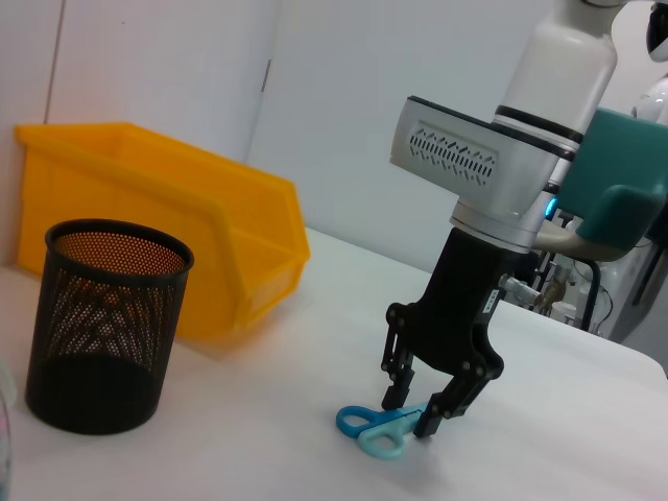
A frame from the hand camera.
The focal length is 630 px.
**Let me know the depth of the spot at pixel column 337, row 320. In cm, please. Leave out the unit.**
61.6

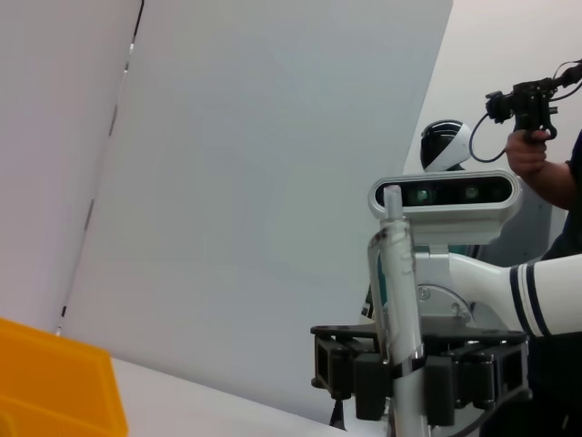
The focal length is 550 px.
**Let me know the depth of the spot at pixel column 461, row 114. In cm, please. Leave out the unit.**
242.5

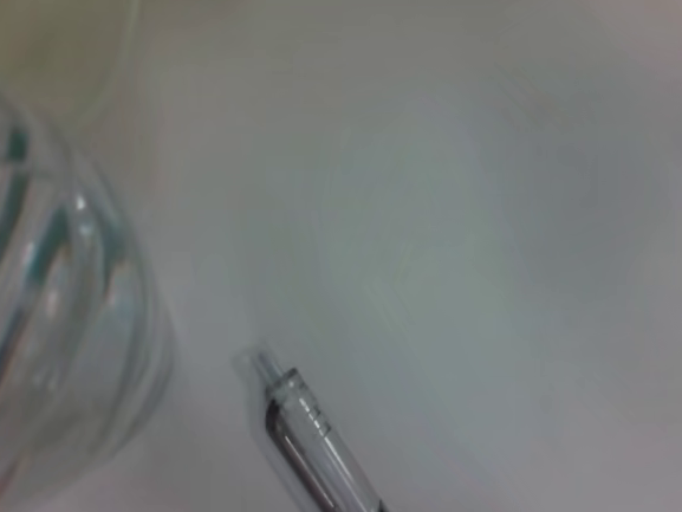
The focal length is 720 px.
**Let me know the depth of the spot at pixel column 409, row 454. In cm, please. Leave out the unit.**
20.8

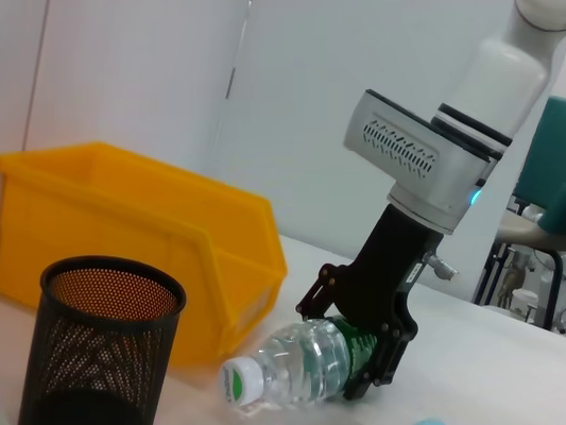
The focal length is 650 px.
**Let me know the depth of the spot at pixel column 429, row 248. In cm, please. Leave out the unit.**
49.0

